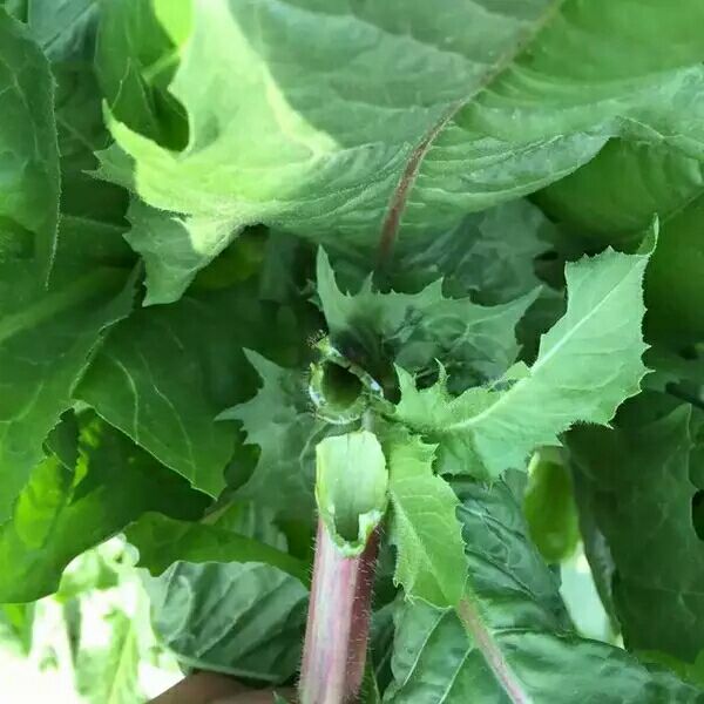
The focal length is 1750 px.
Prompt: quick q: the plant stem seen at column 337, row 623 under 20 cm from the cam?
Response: No.

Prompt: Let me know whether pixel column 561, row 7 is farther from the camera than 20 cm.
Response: Yes.

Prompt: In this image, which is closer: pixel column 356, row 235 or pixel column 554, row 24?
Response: It's pixel column 554, row 24.

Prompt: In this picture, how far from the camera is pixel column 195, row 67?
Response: 36.0 cm or so.

